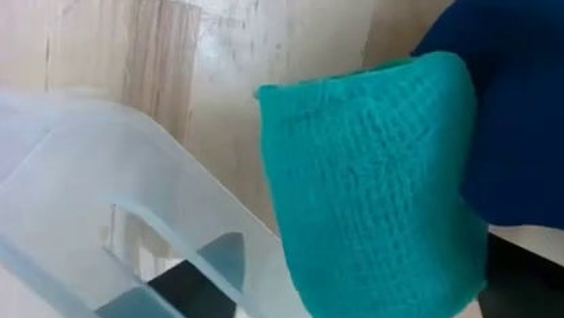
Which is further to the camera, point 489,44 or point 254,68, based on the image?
point 254,68

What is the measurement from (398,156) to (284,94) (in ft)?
0.077

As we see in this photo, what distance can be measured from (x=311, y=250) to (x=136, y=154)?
65 mm

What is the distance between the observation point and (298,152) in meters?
0.082

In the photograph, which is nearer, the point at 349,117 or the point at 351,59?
the point at 349,117

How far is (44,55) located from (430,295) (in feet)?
0.382

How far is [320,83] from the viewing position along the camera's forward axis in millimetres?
80

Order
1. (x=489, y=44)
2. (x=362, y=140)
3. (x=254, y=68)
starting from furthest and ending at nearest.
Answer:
(x=254, y=68) > (x=489, y=44) > (x=362, y=140)

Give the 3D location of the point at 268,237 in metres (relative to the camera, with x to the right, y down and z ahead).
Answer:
(-0.004, 0.023, 0.129)

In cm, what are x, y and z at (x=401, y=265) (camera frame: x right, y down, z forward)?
(2.3, 2.0, 8.0)

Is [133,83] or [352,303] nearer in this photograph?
[352,303]

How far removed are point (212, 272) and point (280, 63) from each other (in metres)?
0.061

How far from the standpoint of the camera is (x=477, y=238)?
84mm

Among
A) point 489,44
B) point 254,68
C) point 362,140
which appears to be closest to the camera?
point 362,140

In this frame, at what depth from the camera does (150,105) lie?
12.7cm

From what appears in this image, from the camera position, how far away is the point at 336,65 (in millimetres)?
120

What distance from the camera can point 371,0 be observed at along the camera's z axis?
117mm

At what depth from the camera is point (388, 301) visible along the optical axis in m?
0.082

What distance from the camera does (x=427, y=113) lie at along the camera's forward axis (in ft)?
0.250

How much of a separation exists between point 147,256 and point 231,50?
0.210 feet

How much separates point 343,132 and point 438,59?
0.072 ft

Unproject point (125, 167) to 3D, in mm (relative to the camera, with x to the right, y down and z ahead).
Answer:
(-43, 3, 126)

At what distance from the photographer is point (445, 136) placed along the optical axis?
0.253 feet
